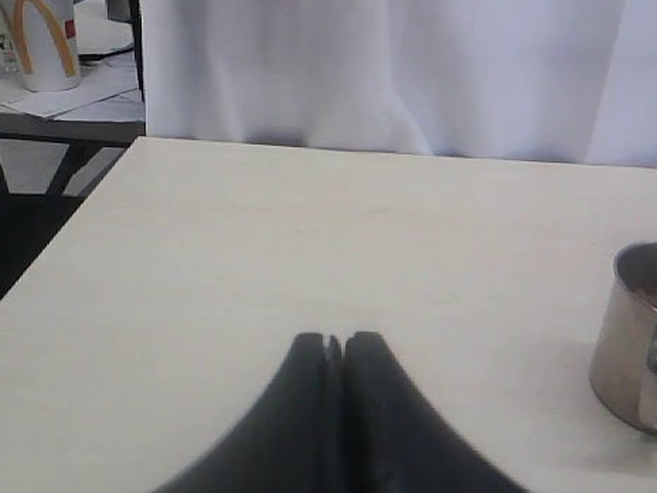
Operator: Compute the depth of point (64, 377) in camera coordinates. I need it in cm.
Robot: The camera is 40.7cm from point (64, 377).
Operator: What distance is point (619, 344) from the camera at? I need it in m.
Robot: 0.369m.
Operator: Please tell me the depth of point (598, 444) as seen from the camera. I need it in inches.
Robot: Around 14.5in.
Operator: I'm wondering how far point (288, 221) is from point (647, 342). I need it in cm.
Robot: Somewhere around 30.1cm.
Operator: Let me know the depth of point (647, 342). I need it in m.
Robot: About 0.346m from the camera.
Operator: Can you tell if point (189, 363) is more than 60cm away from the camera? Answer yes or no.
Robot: No.
